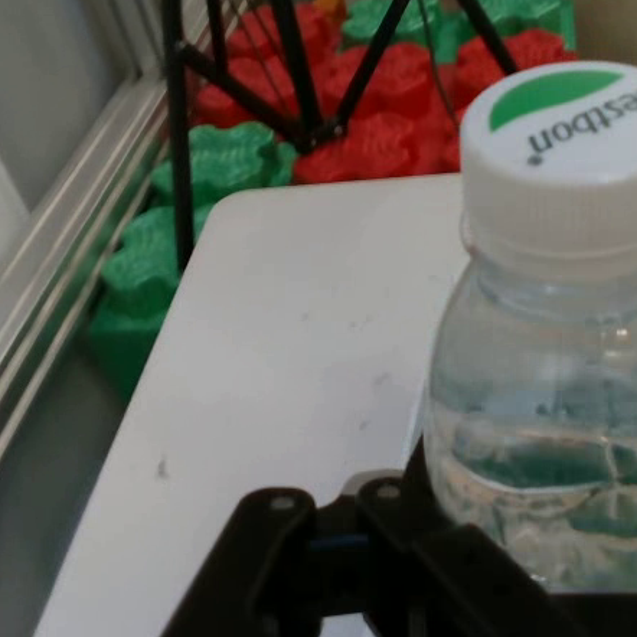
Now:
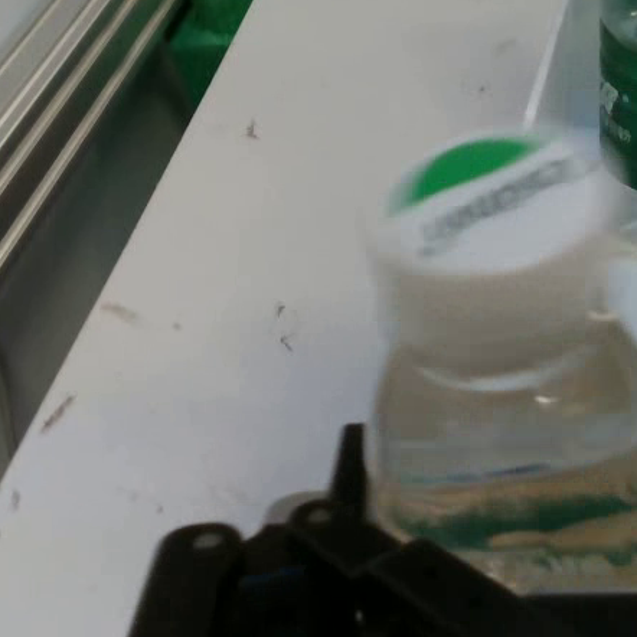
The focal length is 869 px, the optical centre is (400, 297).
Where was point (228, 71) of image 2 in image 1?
[141, 403]
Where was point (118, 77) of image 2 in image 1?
[38, 378]
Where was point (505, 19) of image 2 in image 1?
[382, 350]
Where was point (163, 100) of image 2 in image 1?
[80, 360]
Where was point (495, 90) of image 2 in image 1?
[374, 426]
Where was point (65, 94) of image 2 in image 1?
out of view
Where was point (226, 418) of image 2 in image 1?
out of view
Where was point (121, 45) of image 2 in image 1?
[41, 348]
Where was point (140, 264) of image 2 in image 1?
[61, 623]
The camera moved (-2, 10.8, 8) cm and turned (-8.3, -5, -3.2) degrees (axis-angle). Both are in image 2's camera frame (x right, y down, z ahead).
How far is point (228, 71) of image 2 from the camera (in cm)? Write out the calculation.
Match in image 1: (141, 403)
Lens distortion: small
Without the rotation = (141, 403) rotated by (8.3, 5, 3.2) degrees = (221, 264)
Disparity in y = 264 − 71 = 193 px
Pixels from centre = 264 − 297 = -33 px
Depth = (focal length × move down − pixels from centre × move ahead) ÷ disparity = (869 × 10.8 − (-33) × 8) ÷ 193 = (9385.2 − (-264)) ÷ 193 = 9649.2 ÷ 193 = 50.0 cm
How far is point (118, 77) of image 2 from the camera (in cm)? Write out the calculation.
Match in image 1: (38, 378)
Lens distortion: small
Without the rotation = (38, 378) rotated by (8.3, 5, 3.2) degrees = (124, 234)
Disparity in y = 234 − 77 = 157 px
Pixels from centre = 234 − 297 = -63 px
Depth = (focal length × move down − pixels from centre × move ahead) ÷ disparity = (869 × 10.8 − (-63) × 8) ÷ 157 = (9385.2 − (-504)) ÷ 157 = 9889.2 ÷ 157 = 63.0 cm
